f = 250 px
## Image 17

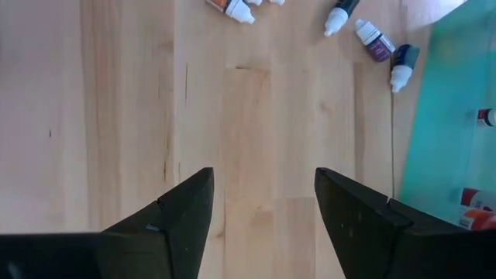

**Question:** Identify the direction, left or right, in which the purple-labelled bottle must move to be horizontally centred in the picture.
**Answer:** Left

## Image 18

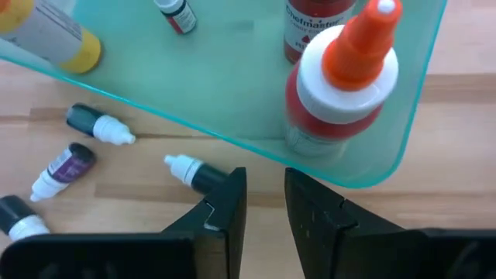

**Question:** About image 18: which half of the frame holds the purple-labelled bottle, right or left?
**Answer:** Left

